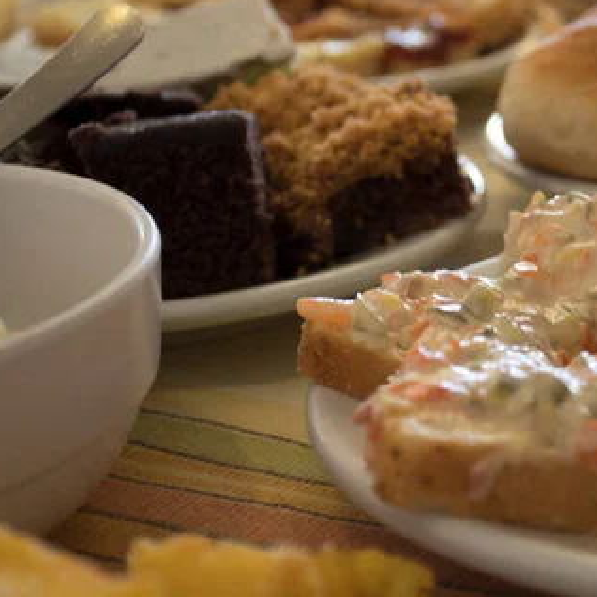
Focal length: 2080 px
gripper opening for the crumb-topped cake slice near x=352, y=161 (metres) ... 0.063
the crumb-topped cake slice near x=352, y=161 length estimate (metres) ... 0.089
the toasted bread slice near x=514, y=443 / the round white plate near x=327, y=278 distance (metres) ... 0.151
